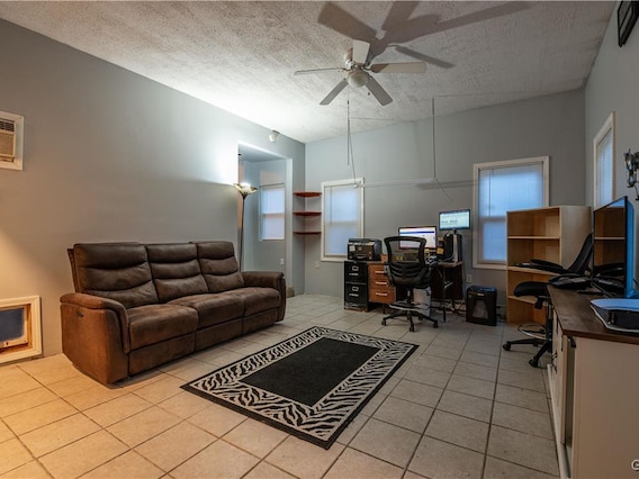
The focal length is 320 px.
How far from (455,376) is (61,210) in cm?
382

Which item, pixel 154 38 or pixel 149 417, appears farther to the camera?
pixel 154 38

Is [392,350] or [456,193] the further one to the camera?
[456,193]

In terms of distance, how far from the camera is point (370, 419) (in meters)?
1.96

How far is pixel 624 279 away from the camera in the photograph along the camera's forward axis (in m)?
1.66

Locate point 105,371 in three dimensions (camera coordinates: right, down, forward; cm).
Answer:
(-158, 97, 229)

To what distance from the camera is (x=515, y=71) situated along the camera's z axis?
11.6 feet

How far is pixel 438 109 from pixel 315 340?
12.0ft

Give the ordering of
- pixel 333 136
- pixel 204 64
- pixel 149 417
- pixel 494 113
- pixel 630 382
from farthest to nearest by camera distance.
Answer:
pixel 333 136 > pixel 494 113 > pixel 204 64 > pixel 149 417 > pixel 630 382

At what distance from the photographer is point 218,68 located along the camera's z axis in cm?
340

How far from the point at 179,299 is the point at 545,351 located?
3.46 metres

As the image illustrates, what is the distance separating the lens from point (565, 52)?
3154 mm

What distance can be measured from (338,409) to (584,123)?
4.42 meters

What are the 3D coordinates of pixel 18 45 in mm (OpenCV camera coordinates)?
(-2617, -1685, 2678)

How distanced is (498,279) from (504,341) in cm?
130

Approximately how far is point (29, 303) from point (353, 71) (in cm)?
359

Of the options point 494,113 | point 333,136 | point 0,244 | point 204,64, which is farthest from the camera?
point 333,136

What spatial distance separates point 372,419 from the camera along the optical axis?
1.96m

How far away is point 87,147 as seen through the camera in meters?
3.13

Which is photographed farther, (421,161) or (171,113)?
(421,161)

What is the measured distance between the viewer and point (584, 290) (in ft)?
7.06

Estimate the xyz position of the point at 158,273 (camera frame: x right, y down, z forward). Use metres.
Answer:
(-1.73, 0.37, 3.33)

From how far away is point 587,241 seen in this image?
278 centimetres
